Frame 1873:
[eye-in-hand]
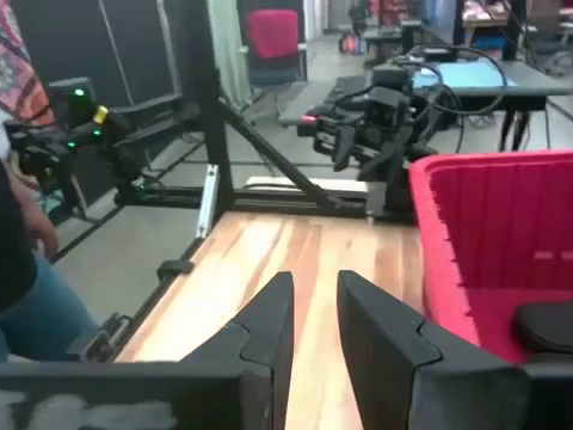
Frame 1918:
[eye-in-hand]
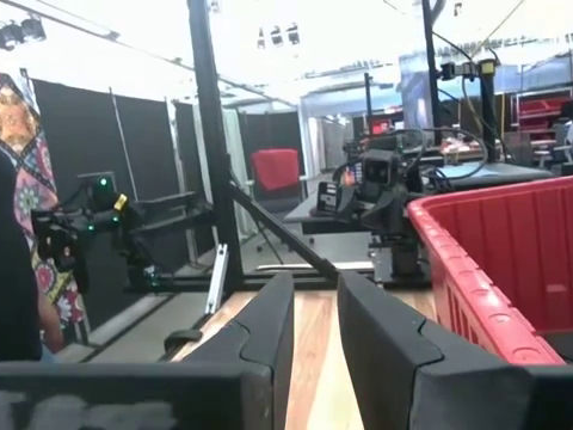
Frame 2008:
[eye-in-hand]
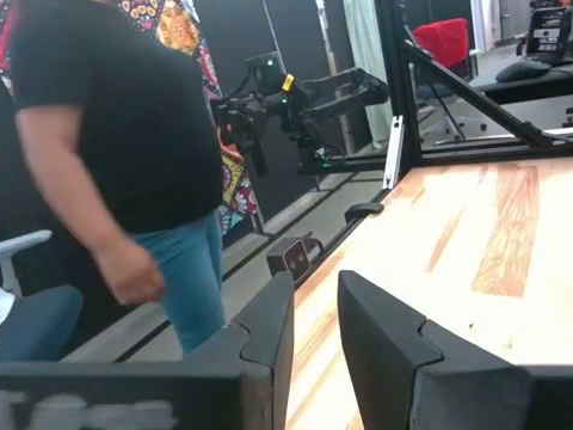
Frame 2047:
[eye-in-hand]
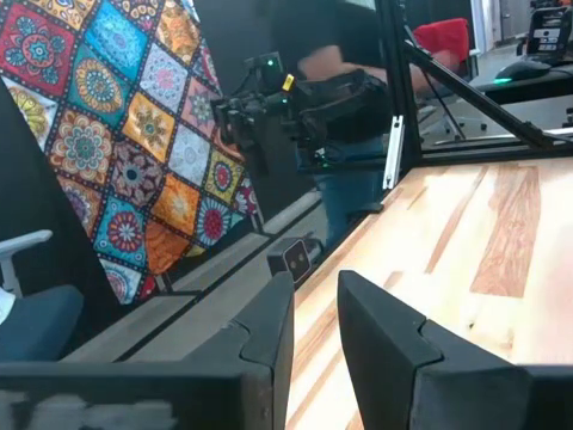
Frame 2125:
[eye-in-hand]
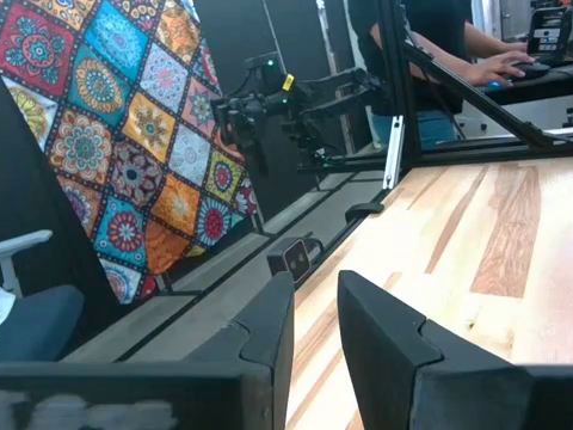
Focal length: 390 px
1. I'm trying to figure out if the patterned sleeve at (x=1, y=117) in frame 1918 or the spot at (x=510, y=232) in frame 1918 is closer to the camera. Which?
spot at (x=510, y=232) in frame 1918
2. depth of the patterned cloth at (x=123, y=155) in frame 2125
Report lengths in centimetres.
210.2
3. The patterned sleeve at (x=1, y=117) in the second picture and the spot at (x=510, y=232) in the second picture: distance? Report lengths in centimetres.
262.6
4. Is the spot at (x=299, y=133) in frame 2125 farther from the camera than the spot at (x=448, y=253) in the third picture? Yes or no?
yes
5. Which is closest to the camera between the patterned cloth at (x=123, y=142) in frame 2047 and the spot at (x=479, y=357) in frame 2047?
spot at (x=479, y=357) in frame 2047
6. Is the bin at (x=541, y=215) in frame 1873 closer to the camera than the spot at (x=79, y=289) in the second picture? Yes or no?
yes
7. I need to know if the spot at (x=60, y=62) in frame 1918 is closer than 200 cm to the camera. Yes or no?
no
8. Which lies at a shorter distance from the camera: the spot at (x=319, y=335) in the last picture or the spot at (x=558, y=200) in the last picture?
spot at (x=319, y=335) in the last picture
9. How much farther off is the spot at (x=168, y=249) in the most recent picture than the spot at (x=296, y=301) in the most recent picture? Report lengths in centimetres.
188.7
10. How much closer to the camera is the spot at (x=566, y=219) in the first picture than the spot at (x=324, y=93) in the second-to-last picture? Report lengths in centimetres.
43.0
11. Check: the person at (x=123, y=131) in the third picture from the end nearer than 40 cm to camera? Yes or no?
no
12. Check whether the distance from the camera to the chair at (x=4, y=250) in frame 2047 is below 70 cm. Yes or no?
no
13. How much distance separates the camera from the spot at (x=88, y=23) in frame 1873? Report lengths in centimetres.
271.5
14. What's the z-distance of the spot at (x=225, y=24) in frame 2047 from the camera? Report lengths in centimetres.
275.2
